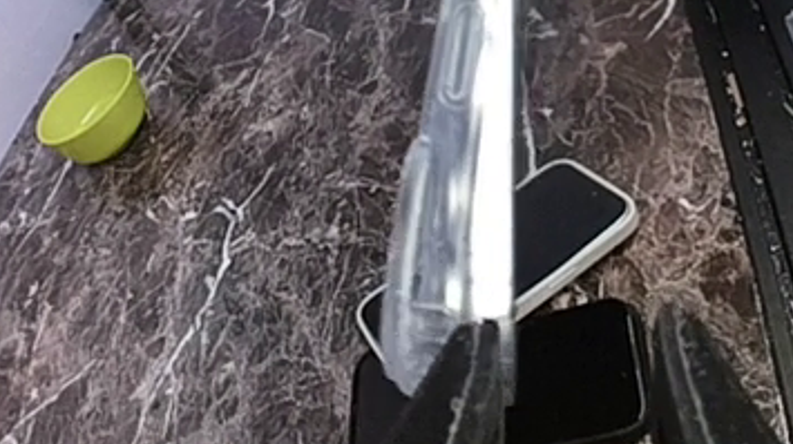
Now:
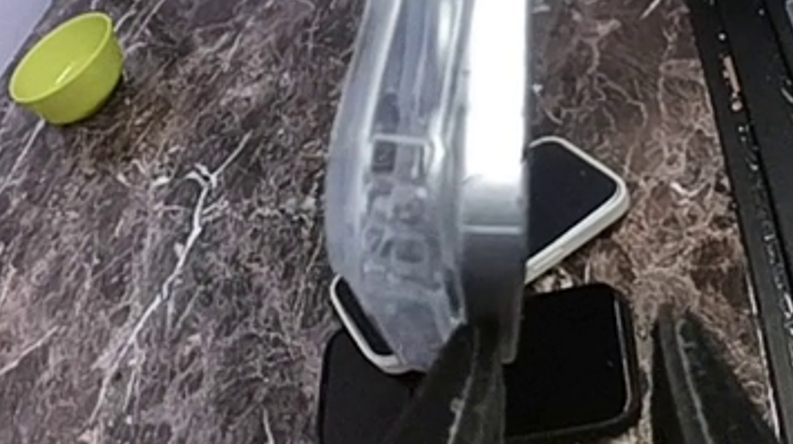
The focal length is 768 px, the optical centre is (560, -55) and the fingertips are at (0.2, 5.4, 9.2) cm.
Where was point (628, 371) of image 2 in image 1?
[642, 381]
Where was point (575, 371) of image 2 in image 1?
[590, 383]
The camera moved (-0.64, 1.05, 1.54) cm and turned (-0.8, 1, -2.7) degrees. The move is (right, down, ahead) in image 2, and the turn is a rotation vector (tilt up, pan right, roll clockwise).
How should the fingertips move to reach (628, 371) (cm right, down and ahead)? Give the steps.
In image 1: (642, 381)
Lens distortion: significant, but it mostly cancels in the depth
With the camera's turn undone = (642, 381) rotated by (0.8, -1, 2.7) degrees = (608, 369)
Parallax in x = 608 - 628 = -20 px
Pixels from centre = 608 - 560 = 48 px
Depth = (focal length * move right - pixels from centre * move ahead) / parallax = (768 * (-0.64) - 48 * 1.54) / (-20) = (-491.52 - 73.92) / (-20) = -565.44 / (-20) = 28.3 cm
Right of the camera ≈ 2.8 cm
Down from the camera ≈ 17.6 cm
From the fingertips = (right, down, depth) - fingertips = (2.8, 17.6, 28.3) - (0.2, 5.4, 9.2) = (2.6, 12.2, 19.1) cm
Between the fingers? no
